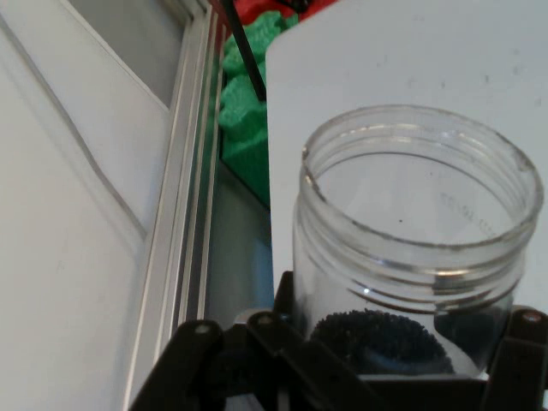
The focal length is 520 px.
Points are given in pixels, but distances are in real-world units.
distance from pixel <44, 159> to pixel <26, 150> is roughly 21 millimeters
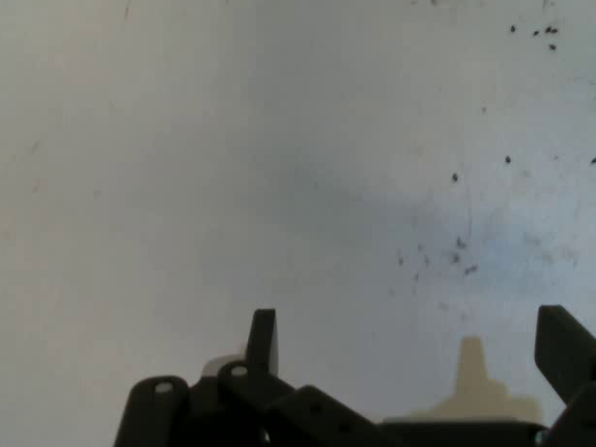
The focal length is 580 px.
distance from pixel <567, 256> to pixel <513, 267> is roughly 22 millimeters
